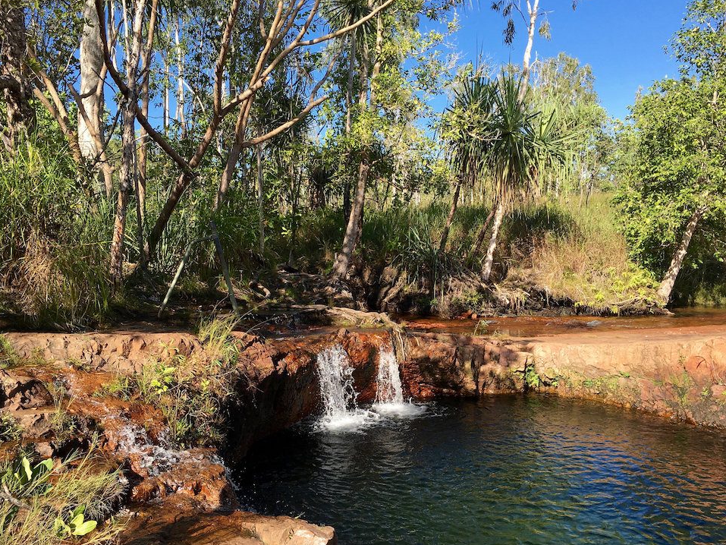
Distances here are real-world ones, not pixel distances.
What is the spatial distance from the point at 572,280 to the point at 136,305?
10.2m

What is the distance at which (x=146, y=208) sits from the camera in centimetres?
929

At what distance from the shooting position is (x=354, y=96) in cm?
1319

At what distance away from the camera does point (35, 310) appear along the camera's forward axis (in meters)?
5.52

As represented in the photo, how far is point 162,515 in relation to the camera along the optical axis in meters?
3.70

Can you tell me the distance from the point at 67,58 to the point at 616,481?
8801 mm

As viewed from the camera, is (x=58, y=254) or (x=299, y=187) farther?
(x=299, y=187)

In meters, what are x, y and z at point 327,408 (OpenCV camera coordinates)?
(-0.49, 1.86, 7.26)

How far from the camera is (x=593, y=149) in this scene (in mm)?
24484

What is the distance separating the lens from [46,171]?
568 cm

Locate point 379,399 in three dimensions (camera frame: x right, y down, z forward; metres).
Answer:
(0.25, 1.92, 8.04)

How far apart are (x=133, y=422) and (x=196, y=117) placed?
1035cm

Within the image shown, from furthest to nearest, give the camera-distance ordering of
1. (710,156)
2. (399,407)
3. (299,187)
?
(299,187)
(710,156)
(399,407)

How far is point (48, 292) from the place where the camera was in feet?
18.1

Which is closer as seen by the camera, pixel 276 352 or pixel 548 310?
pixel 276 352

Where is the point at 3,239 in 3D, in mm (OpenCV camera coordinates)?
(-3658, -336, 5414)

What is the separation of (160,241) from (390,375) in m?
4.37

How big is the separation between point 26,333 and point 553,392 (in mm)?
7262

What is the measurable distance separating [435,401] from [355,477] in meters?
3.09

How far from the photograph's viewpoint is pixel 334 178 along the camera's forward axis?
1282 cm

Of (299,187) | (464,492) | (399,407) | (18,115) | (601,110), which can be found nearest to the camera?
(464,492)

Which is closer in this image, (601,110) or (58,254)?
(58,254)

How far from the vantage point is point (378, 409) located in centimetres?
773
